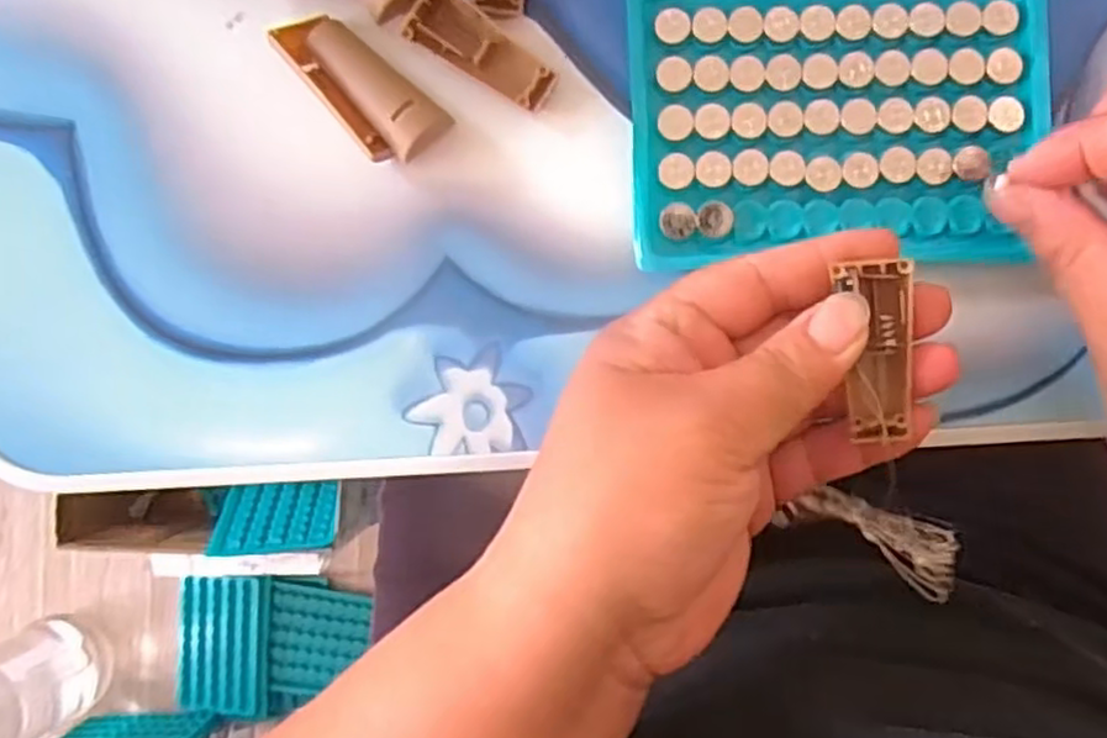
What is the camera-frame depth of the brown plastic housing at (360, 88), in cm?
26.3
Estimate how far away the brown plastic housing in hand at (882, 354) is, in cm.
22.8
